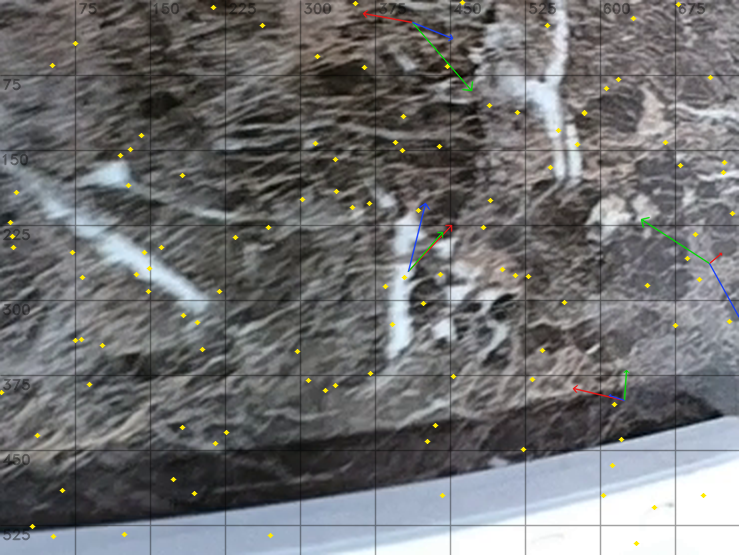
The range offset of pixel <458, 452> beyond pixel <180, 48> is 1.6 inches.
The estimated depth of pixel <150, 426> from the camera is 6.8 inches.
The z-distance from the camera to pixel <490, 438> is 8.0 inches.
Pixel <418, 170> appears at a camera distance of 7.2 inches.
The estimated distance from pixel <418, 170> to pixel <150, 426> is 3.9 inches.
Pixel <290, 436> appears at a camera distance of 7.3 inches.
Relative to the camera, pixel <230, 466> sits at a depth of 7.1 inches.
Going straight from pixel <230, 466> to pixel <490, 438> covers 3.1 inches.
